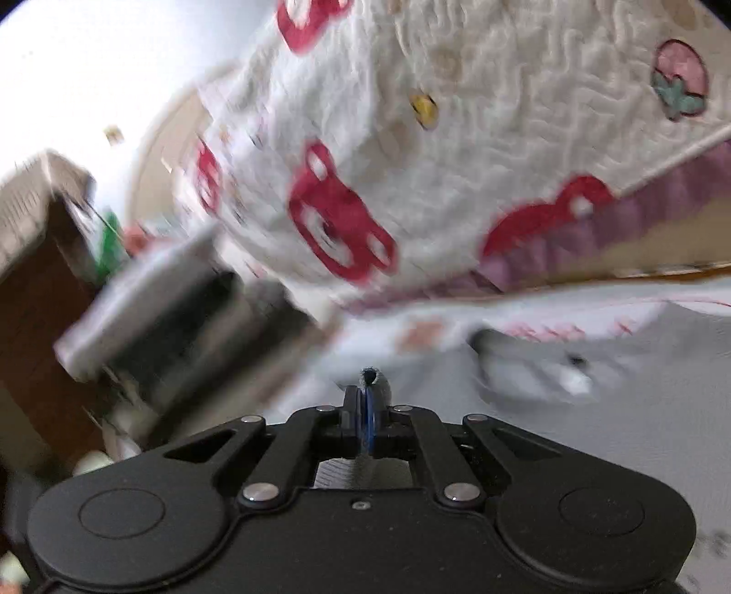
Work out how far the point at 460,405 is from the camera's viewpoint.
A: 27.5 centimetres
B: 45.2 centimetres
Answer: A
how far is the point at 216,230 from the point at 490,176 in real life
A: 65.9 centimetres
B: 39.1 centimetres
Answer: B
The point at 591,319 and the point at 280,39: distance?
A: 36.0 centimetres
B: 59.3 centimetres
Answer: B
Between the point at 591,319 and the point at 426,152, which is further from where the shot was taken?
A: the point at 426,152
B: the point at 591,319
Answer: A
What's the as-the-crow-flies distance from the point at 426,152 to the point at 460,405?
A: 50.6 centimetres
B: 28.2 centimetres
Answer: B
Estimate how far from the lens the point at 490,176 is.
A: 32.6 centimetres
B: 16.9 centimetres
C: 63.2 centimetres
D: 8.7 centimetres
Answer: A
is the point at 216,230 further away than 20 centimetres from cam
A: No
B: Yes
Answer: B
